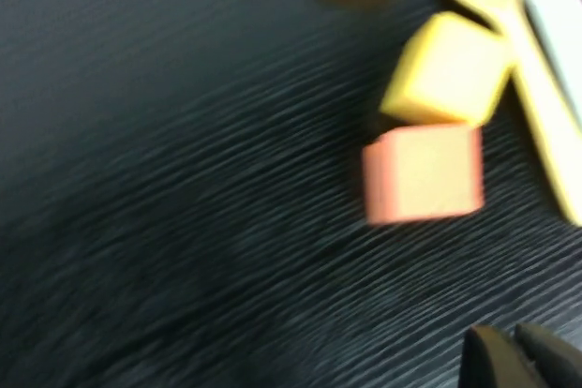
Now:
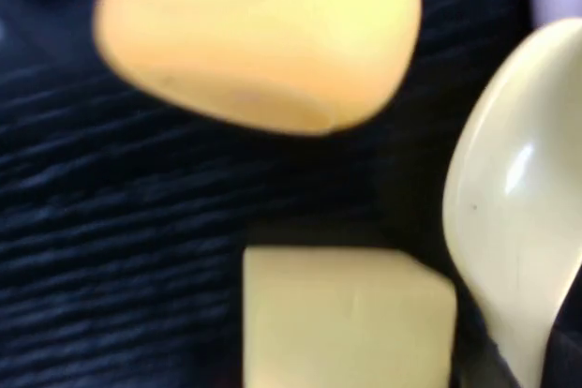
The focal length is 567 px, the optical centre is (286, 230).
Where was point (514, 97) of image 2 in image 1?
out of view
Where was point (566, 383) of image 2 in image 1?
on the gripper
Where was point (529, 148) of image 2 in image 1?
out of view
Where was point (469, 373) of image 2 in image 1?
on the gripper
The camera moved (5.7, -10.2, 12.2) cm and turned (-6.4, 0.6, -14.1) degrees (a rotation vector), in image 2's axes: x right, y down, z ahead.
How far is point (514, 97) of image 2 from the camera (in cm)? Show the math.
In image 1: out of view, so can't triangulate
Depth by eye ≈ 11.4 cm
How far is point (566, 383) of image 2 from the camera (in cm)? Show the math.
In image 1: it moves with the camera, so can't triangulate
Depth by eye ≈ 10.0 cm
